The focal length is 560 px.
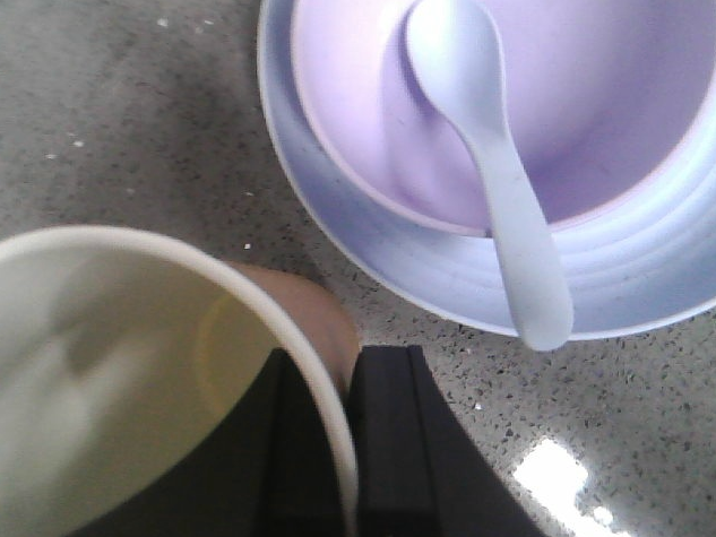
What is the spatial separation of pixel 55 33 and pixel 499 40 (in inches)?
8.16

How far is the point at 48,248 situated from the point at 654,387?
0.753 feet

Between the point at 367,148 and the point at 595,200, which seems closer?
the point at 595,200

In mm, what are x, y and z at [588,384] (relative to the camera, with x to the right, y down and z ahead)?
(95, 48, 238)

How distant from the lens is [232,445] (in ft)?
0.252

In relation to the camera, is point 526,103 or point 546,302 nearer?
point 546,302

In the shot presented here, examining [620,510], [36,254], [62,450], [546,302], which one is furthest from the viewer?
[620,510]

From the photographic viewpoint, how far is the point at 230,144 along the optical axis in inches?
10.02

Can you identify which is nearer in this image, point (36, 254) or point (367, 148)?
point (36, 254)

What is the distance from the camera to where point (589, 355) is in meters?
0.238

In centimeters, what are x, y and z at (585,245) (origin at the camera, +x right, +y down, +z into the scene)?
(8.9, -0.9, 22.2)

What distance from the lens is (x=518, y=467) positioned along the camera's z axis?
239mm

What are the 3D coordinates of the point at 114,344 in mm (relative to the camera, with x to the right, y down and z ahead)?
(-64, 20, 149)

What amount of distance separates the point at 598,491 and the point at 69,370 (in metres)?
0.205

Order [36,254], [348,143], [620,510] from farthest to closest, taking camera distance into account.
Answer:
[620,510] > [348,143] > [36,254]

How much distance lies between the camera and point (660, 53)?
18.8 centimetres

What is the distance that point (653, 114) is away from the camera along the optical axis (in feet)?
0.600

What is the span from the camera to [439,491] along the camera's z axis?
0.240 feet

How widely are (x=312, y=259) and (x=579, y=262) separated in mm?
110

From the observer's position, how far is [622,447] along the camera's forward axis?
0.774 ft

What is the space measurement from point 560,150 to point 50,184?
226 millimetres

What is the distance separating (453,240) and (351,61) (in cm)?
8.3

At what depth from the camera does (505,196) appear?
17.1 centimetres
